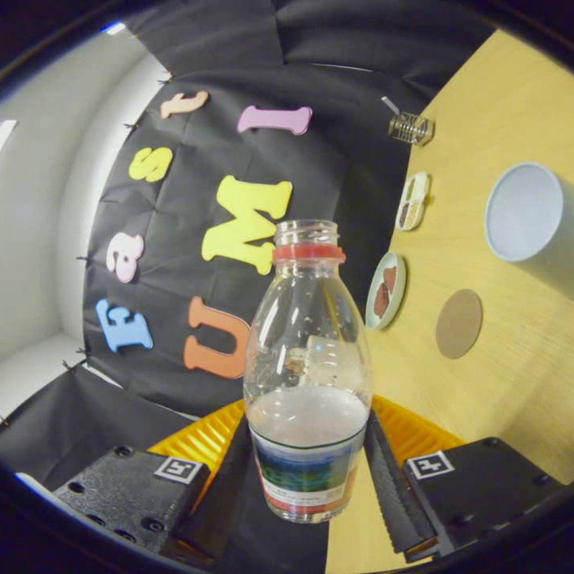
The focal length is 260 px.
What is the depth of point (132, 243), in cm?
96.0
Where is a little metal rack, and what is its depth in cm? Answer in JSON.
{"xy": [409, 127], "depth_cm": 46.7}
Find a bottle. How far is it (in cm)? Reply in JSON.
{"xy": [308, 374], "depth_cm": 9.5}
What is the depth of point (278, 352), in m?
0.10
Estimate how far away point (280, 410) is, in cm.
9.3
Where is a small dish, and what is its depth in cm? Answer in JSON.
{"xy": [385, 291], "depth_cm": 55.8}
